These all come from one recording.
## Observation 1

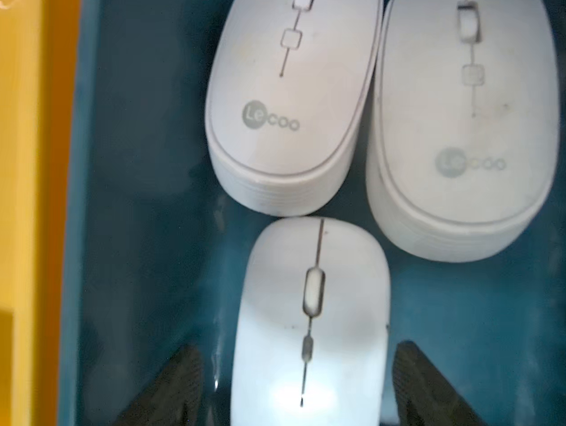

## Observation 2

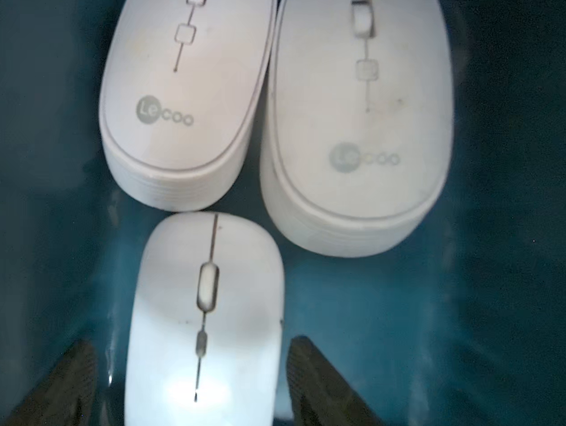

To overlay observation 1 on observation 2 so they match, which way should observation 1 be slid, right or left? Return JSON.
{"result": "left"}

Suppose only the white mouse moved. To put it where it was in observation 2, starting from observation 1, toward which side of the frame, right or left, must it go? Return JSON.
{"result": "left"}

